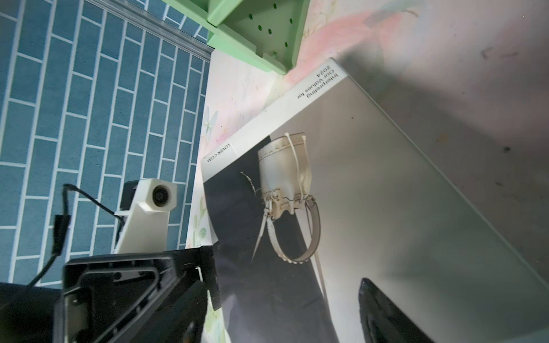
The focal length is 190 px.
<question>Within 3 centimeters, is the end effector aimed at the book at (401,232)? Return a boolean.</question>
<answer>False</answer>
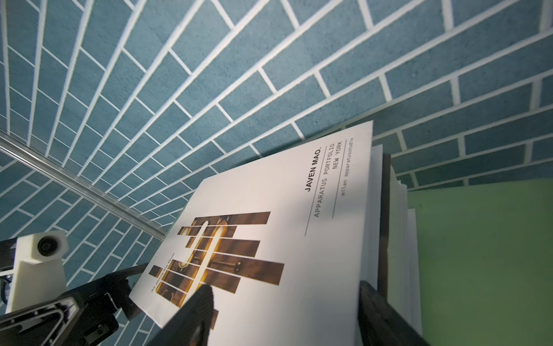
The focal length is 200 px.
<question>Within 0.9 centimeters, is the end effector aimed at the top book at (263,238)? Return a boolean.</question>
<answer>False</answer>
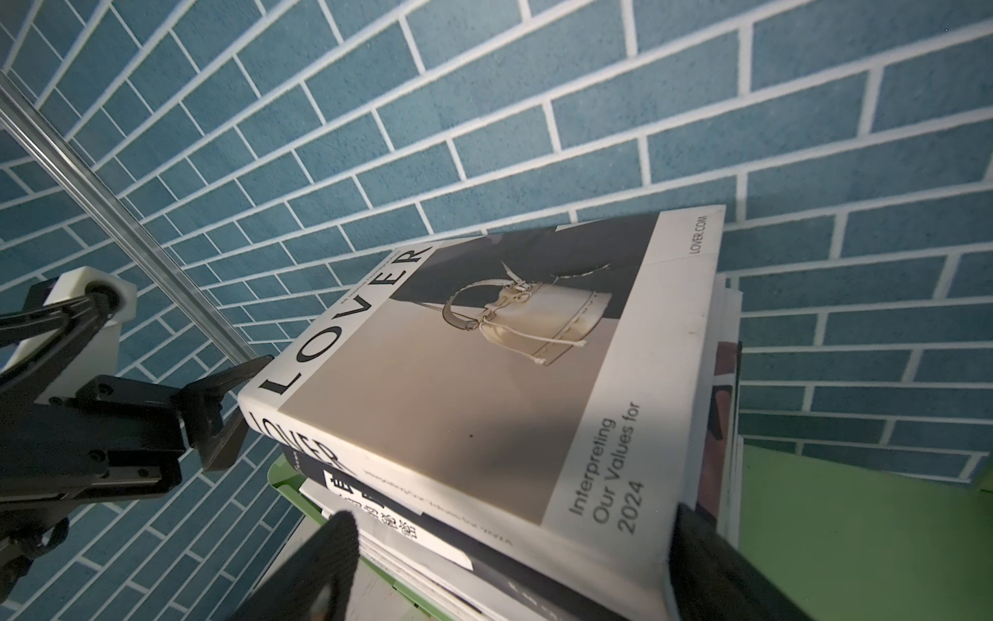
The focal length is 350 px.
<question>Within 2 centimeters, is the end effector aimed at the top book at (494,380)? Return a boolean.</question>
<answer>True</answer>
